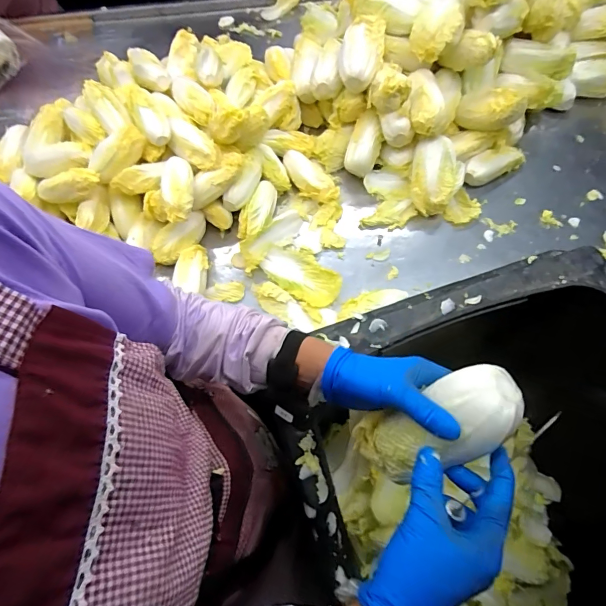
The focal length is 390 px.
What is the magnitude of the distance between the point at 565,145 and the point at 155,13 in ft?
3.968

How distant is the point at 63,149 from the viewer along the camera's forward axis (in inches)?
28.60

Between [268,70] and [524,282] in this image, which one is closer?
[524,282]

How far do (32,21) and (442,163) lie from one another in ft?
3.976

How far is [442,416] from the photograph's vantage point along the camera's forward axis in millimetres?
329

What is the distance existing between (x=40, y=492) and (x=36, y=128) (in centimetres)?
81.3

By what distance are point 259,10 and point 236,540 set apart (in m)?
1.393

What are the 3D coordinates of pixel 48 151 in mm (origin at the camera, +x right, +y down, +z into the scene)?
(-476, -284, 724)

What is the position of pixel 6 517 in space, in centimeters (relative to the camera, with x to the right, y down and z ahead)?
(-13.8, 10.0, 17.9)

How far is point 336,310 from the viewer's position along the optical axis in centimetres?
72.5

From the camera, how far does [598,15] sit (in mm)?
1005

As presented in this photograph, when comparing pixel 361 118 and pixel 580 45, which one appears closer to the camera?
pixel 361 118

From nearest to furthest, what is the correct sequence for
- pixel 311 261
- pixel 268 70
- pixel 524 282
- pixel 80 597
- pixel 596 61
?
1. pixel 80 597
2. pixel 524 282
3. pixel 311 261
4. pixel 268 70
5. pixel 596 61

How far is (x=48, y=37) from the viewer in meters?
1.106

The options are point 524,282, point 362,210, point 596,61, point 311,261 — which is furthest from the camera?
point 596,61

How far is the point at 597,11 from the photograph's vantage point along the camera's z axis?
3.353ft

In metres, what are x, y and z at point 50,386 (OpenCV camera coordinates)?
(-0.138, 0.046, 0.211)

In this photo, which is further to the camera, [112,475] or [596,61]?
[596,61]

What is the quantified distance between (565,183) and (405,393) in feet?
2.913

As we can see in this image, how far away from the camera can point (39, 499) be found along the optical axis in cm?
19.1

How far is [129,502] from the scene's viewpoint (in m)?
0.229

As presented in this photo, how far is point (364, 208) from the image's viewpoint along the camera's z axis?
86.5 cm

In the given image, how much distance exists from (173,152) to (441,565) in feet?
2.494
